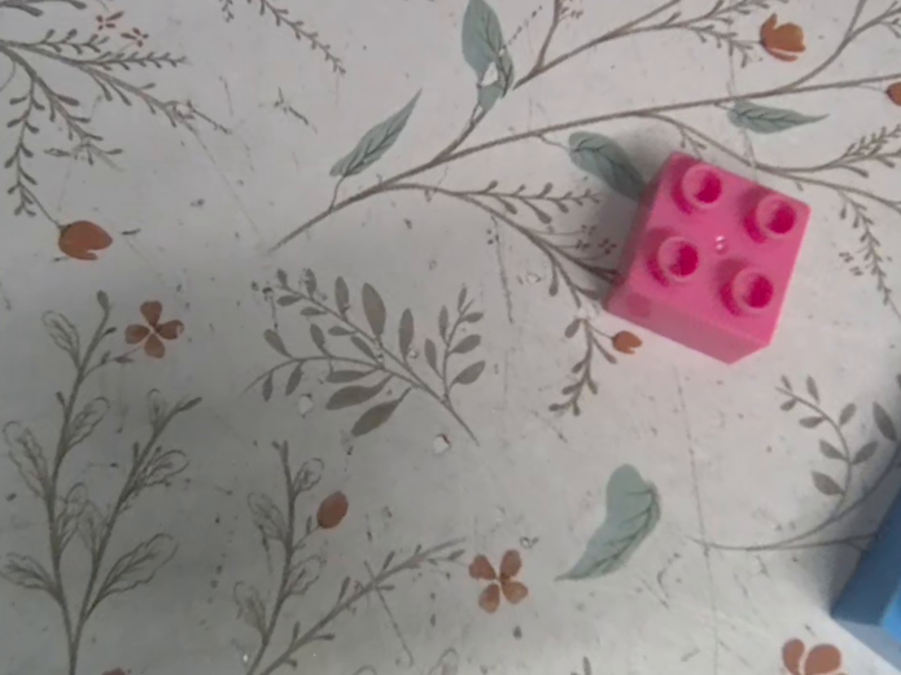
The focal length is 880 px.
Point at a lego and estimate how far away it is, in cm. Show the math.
Location: (717, 235)
Endpoints: (633, 229), (787, 291)
Size in pixels = sqrt((787 - 633)**2 + (291 - 229)**2) = 166 px
Actual size ~ 3.3 cm
Depth = focal length * actual size / size in pixels = 880 * 3.3 / 166 = 17.5 cm
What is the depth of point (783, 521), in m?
0.191
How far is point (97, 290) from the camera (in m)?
0.200
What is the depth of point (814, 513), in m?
0.192
